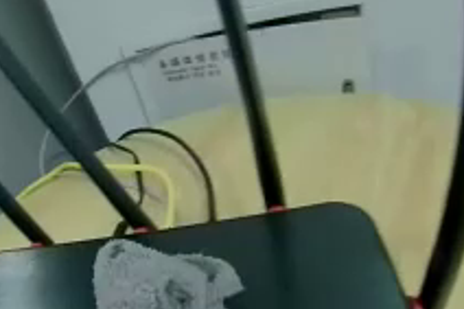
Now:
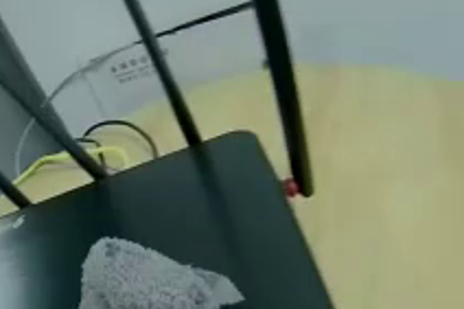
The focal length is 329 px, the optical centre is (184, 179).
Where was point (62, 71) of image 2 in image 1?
[102, 58]
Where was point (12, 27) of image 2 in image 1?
[50, 2]
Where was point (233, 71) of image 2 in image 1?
[304, 87]
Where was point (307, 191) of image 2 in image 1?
out of view
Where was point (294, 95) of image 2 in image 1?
out of view
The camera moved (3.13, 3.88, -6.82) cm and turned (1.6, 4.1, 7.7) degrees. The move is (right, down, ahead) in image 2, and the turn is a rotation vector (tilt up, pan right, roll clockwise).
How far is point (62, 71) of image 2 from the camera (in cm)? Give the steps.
Same point in image 1: (102, 58)
Lens distortion: too large to triangulate
Depth by eye ≈ 52.2 cm
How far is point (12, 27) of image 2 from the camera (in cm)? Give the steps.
Same point in image 1: (50, 2)
Lens distortion: too large to triangulate
Depth by eye ≈ 48.4 cm
